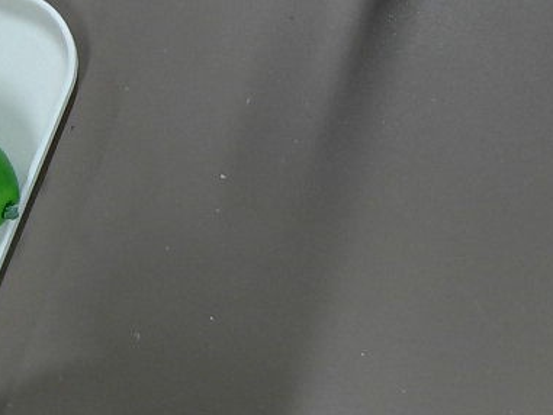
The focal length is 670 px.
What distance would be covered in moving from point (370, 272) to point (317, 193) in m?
0.043

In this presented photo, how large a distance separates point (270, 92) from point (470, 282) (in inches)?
5.01

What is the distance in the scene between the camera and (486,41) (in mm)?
307

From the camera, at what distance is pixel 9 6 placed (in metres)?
0.317

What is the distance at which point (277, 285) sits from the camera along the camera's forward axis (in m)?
0.311

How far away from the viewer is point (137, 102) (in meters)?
0.317

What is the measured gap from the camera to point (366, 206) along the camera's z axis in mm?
309

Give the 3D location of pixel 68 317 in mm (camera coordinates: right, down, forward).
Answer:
(-94, 49, 317)

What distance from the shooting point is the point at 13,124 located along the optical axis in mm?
317

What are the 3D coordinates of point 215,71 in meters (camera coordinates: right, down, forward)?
(-0.029, -0.064, 0.315)

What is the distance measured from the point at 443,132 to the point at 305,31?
0.081 m

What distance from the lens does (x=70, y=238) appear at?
1.041ft

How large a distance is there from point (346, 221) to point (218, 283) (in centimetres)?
6.5

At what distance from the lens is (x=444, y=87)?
308 millimetres

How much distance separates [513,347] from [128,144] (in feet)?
0.653

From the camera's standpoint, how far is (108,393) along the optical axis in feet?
1.032

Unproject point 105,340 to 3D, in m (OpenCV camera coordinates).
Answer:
(-0.077, 0.060, 0.315)

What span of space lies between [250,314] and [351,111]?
0.342 ft
